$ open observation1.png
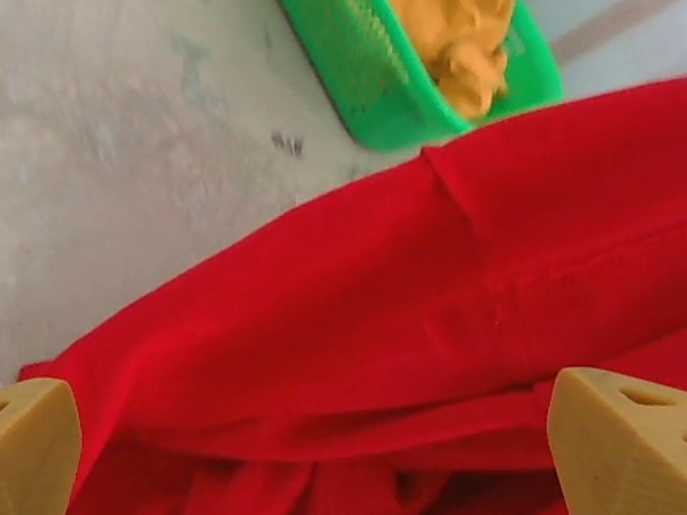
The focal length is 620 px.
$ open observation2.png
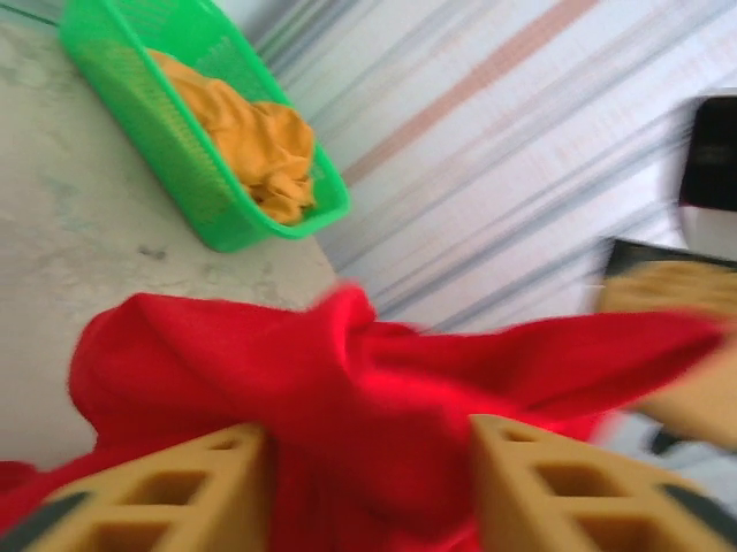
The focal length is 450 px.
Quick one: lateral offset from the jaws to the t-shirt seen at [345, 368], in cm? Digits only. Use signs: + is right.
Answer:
-0.4
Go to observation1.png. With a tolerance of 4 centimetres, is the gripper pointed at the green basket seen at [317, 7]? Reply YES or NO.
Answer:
YES
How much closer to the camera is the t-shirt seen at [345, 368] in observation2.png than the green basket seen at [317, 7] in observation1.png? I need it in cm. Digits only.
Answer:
37.2
